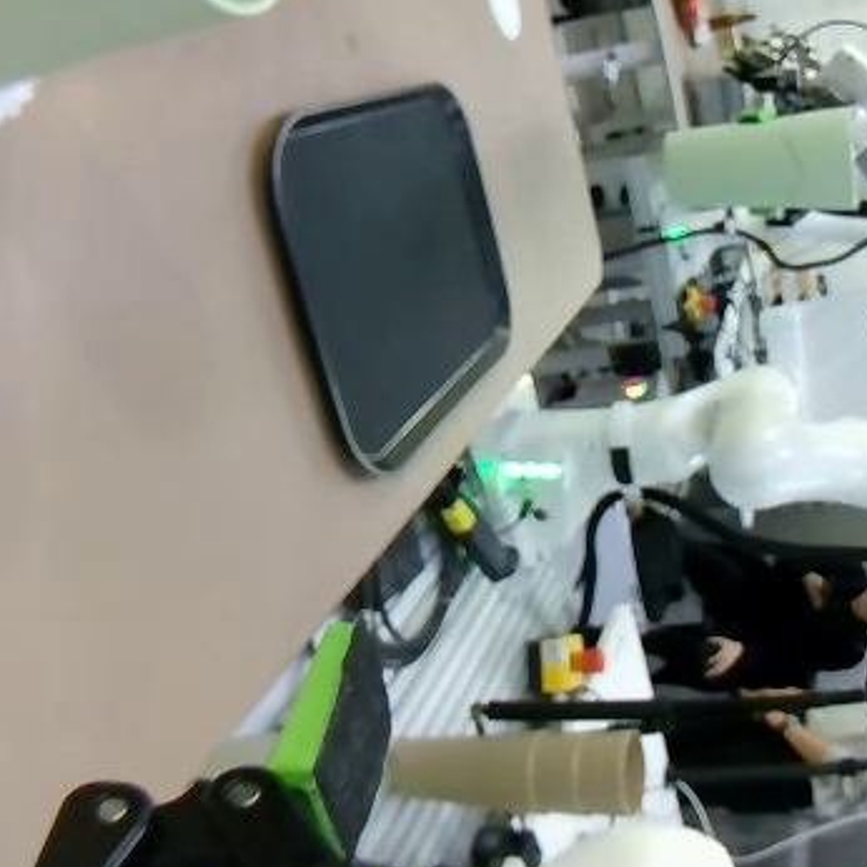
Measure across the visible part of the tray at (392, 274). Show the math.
Physical size ≈ 26.2 cm
Edge pixels: (353, 104), (434, 430)
Size in the image = sqrt((434 - 353)^2 + (430 - 104)^2) = 336 px
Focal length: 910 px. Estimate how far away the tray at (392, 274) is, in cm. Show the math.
Distance from the camera = focal length * physical size / size in the image = 910 * 26.2 / 336 = 71.0 cm
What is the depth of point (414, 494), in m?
0.691
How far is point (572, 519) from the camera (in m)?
1.203
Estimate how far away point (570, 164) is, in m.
1.208
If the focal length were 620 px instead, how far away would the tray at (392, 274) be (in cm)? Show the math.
Distance from the camera = focal length * physical size / size in the image = 620 * 26.2 / 336 = 48.3 cm
